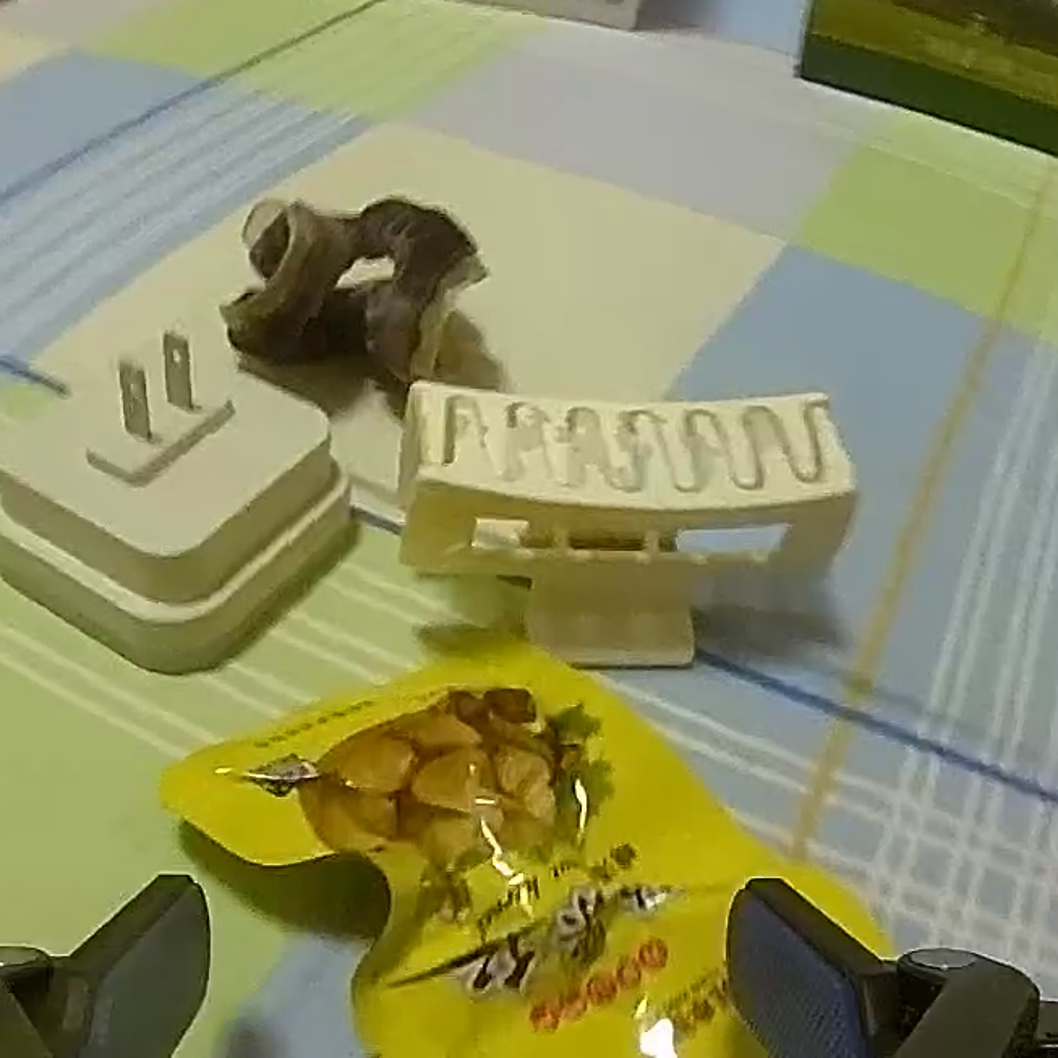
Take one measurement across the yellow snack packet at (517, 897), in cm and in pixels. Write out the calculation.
Real size ≈ 6.8 cm
Opposite edges: (355, 1014), (690, 773)
Size in the image = √((690 - 355)² + (1014 - 773)²) = 413 px
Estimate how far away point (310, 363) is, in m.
0.296
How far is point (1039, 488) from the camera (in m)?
0.291
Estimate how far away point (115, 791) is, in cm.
21.1
